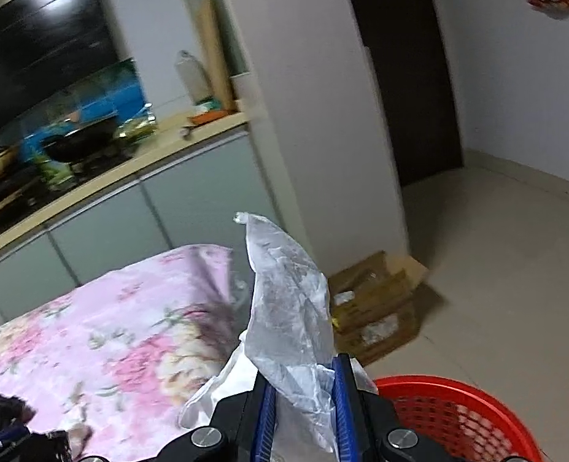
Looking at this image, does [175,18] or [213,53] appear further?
[175,18]

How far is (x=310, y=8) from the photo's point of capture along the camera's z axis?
847 millimetres

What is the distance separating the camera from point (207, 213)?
4.038 ft

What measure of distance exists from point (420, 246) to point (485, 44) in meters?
1.188

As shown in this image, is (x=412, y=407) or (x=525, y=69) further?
(x=525, y=69)

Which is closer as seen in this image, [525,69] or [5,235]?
[5,235]

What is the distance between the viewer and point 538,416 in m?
0.729

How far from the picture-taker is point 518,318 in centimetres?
103.8

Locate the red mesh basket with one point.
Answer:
(461,411)

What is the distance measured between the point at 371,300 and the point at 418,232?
2.540 feet

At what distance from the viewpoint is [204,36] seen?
1169 millimetres

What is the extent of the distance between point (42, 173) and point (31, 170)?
14.6cm

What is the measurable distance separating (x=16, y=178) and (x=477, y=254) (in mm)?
1835

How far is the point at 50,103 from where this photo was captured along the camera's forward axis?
1.384 metres

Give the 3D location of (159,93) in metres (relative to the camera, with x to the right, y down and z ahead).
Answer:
(-0.554, -0.619, 1.539)

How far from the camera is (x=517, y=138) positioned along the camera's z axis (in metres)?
1.748

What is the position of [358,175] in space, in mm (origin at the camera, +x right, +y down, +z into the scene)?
(206, -159, 1052)

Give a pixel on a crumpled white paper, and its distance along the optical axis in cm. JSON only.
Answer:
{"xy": [293, 327], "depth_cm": 11.2}

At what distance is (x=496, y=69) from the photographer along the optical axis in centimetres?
165.3
